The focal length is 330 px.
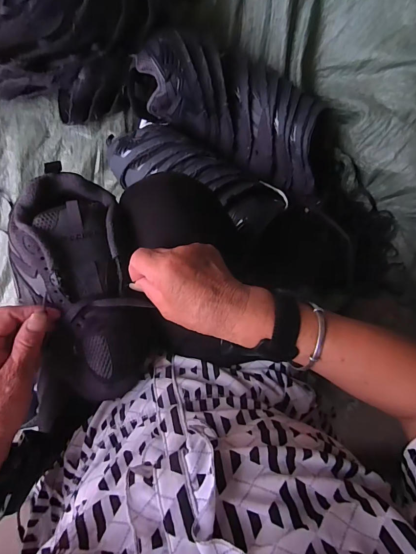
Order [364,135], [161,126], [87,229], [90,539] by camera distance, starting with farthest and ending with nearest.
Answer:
[364,135] → [161,126] → [87,229] → [90,539]

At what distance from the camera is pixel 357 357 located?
282 millimetres

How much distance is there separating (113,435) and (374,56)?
0.85 m

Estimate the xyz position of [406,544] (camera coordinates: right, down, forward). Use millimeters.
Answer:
(110, 148, 188)

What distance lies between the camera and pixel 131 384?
0.37 metres

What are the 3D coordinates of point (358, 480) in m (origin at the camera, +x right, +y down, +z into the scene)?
(0.108, 0.147, 0.243)

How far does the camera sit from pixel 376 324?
86.0 cm

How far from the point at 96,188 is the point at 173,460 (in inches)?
11.07

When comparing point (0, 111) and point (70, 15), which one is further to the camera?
point (0, 111)

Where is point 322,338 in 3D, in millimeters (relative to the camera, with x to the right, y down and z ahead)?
(97, 53, 286)

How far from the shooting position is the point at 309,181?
683mm

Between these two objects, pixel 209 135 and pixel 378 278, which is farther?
pixel 378 278

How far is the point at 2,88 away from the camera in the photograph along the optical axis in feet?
2.02

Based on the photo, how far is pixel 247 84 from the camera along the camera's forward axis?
61.0 centimetres

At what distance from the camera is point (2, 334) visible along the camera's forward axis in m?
0.30

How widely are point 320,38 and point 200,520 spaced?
893mm

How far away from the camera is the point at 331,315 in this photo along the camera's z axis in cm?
29.8

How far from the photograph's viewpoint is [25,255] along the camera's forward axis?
316 millimetres

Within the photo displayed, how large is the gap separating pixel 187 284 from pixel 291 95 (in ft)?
1.76

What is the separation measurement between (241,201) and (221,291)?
1.160ft

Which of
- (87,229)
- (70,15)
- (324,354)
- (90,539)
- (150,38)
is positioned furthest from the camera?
(150,38)

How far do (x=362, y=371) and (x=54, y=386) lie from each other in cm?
30.5

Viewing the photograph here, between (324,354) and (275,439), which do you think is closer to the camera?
(275,439)
